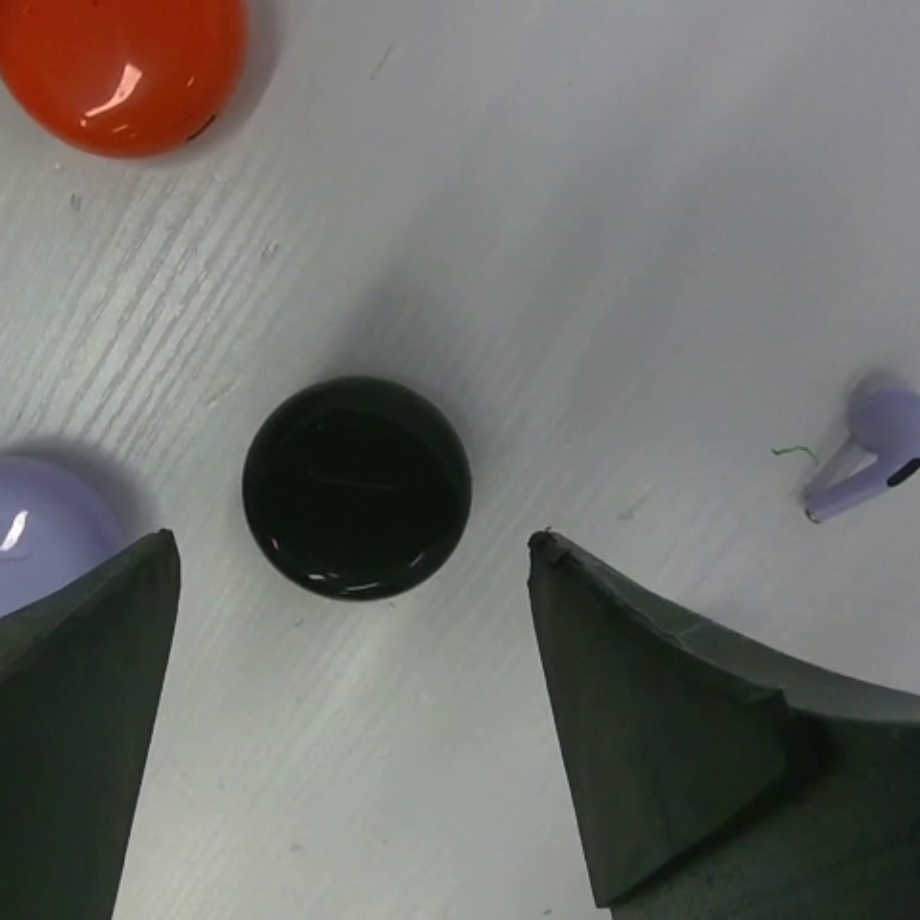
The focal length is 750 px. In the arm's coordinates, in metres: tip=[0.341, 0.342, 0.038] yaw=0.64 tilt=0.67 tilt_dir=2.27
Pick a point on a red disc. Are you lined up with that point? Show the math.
Red disc: pixel (125, 77)
Going straight down, the gripper lands at: (354, 540)
Gap right in the image ~ -0.042 m
Gap up in the image ~ 0.087 m
Image right, in the arm's axes = (cos(yaw), sin(yaw)) = (cos(0.64), sin(0.64)) = (0.802, 0.597)
Image up, in the arm's axes = (-sin(yaw), cos(yaw)) = (-0.597, 0.802)
Move = gap right * image right + gap up * image up = -0.042 * (0.802, 0.597) + 0.087 * (-0.597, 0.802) = (-0.086, 0.045) m
New position = tip + move = (0.341, 0.342) + (-0.086, 0.045) = (0.255, 0.387) m
Length of the move = sqrt((-0.086)**2 + 0.045**2) = 0.097 m
Lined up (within 0.02 m)? 0.097 >= 0.02, so no
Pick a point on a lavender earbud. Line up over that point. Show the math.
Lavender earbud: pixel (896, 426)
Going straight down, the gripper lands at: (354, 540)
Gap right in the image ~ 0.112 m
Gap up in the image ~ 0.023 m
Image right, in the arm's axes = (cos(yaw), sin(yaw)) = (cos(0.64), sin(0.64)) = (0.802, 0.597)
Image up, in the arm's axes = (-sin(yaw), cos(yaw)) = (-0.597, 0.802)
Move = gap right * image right + gap up * image up = 0.112 * (0.802, 0.597) + 0.023 * (-0.597, 0.802) = (0.076, 0.085) m
New position = tip + move = (0.341, 0.342) + (0.076, 0.085) = (0.417, 0.427) m
Length of the move = sqrt(0.076**2 + 0.085**2) = 0.114 m
Lined up before the move (within 0.02 m)? 0.114 >= 0.02, so no
